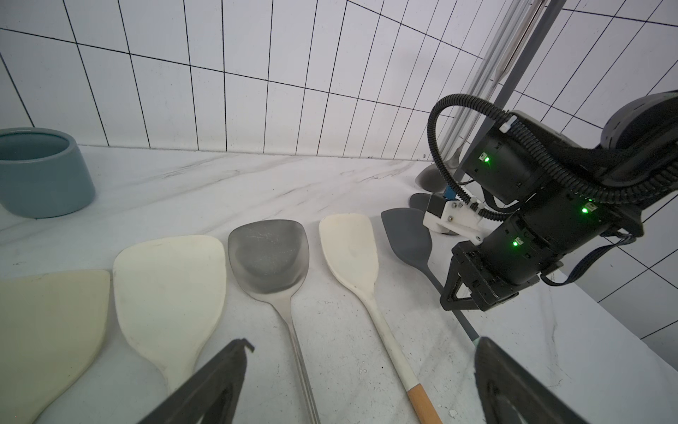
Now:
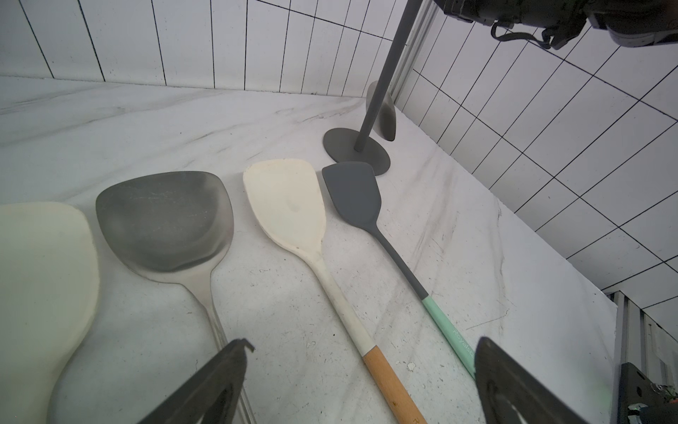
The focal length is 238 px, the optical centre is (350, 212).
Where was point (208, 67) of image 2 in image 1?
[293, 139]
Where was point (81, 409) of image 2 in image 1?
hidden
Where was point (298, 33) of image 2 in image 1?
[362, 114]
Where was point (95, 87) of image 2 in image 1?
[223, 156]
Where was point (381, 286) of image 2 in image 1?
[426, 332]
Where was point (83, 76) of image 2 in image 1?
[215, 148]
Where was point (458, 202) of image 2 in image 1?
hidden
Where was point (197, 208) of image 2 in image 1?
[286, 247]
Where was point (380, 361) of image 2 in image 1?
[423, 398]
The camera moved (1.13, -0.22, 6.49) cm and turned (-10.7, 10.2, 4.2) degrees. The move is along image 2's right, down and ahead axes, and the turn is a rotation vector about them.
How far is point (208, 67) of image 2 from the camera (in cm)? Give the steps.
Match in image 1: (293, 139)
Lens distortion: small, but non-square pixels can throw off triangulation
Depth by eye ≈ 43.8 cm
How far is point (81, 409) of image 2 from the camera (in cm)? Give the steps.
Match in image 1: hidden, so can't triangulate
Depth by eye ≈ 14.8 cm
